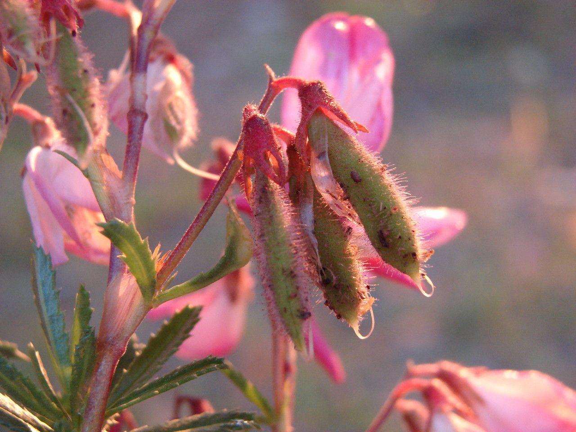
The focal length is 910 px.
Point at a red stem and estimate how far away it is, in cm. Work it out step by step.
Location: (211, 197)
Opposite edges: (159, 285), (275, 88)
Apparent size = √((275 − 159)² + (285 − 88)²) = 229 px
True size ≈ 1.8 cm
Depth = focal length × true size / apparent size = 910 × 1.8 / 229 = 7.2 cm
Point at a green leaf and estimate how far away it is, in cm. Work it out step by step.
Location: (51, 314)
Opposite edges: (37, 248), (67, 387)
Apparent size = √((67 − 37)² + (387 − 248)²) = 142 px
True size ≈ 1.2 cm
Depth = focal length × true size / apparent size = 910 × 1.2 / 142 = 7.7 cm
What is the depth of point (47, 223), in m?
0.081
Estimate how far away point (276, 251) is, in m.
0.067
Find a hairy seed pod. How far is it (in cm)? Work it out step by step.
Location: (281, 258)
Opposite edges: (258, 170), (298, 349)
Apparent size = √((298 − 258)² + (349 − 170)²) = 183 px
True size ≈ 1.4 cm
Depth = focal length × true size / apparent size = 910 × 1.4 / 183 = 7.0 cm
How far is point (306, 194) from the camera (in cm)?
6.9
